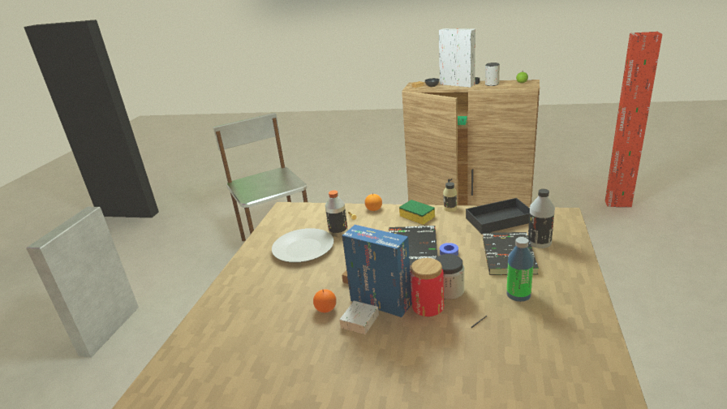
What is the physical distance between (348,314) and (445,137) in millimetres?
1589

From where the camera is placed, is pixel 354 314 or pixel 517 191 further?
pixel 517 191

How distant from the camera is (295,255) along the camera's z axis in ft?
5.105

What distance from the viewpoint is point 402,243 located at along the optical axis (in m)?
1.178

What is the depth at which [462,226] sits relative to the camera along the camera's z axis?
1.626 metres

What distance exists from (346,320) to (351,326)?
0.020 meters

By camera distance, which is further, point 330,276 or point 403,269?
point 330,276

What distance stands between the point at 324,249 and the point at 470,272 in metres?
0.460

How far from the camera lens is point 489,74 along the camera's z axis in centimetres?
259.1

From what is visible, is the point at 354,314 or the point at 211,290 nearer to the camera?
the point at 354,314

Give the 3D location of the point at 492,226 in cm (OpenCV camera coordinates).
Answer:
(41.1, 7.1, 156.7)

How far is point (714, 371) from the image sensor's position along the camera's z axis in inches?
83.61

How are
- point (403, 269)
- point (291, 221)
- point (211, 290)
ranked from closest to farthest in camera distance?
point (403, 269) → point (211, 290) → point (291, 221)

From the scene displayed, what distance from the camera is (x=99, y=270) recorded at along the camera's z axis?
8.554 ft

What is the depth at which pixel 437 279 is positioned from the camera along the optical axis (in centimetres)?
119.5

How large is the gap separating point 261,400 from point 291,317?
0.877 feet

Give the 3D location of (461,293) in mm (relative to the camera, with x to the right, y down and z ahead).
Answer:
(258, 235, 1296)

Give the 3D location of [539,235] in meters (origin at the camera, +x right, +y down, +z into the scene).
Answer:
(0.522, 0.092, 1.451)

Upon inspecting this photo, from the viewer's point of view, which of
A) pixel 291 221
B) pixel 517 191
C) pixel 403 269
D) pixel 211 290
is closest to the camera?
pixel 403 269

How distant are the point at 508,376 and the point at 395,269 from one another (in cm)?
34.4

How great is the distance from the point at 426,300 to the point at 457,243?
0.365 m

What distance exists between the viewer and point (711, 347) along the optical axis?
88.19 inches

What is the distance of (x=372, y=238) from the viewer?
3.957ft
